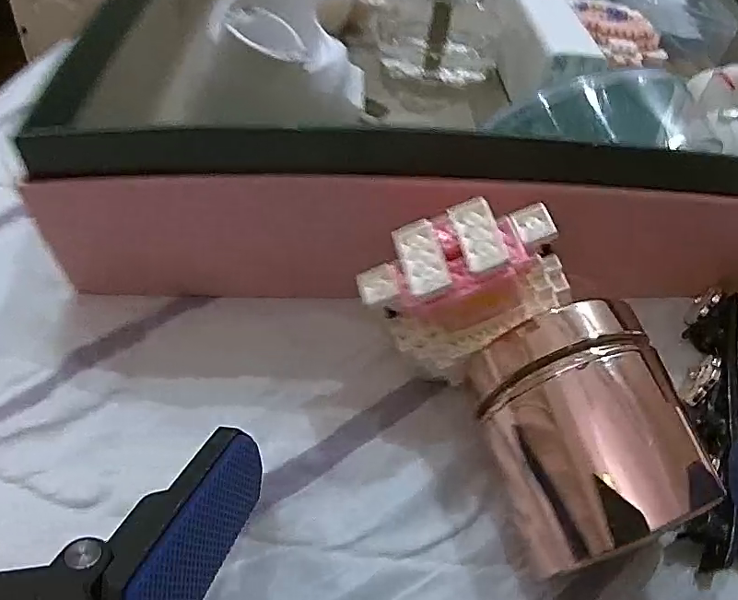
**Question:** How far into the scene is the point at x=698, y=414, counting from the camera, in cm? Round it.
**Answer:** Depth: 14 cm.

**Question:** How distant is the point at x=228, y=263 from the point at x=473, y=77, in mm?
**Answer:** It comes to 131 mm.

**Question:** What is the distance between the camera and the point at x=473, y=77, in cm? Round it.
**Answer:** It's 21 cm away.

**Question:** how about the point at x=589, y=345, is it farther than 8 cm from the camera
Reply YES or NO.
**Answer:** YES

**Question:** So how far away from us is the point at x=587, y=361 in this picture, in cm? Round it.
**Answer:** Roughly 11 cm.

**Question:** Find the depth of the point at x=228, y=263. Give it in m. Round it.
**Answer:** Depth: 0.15 m.

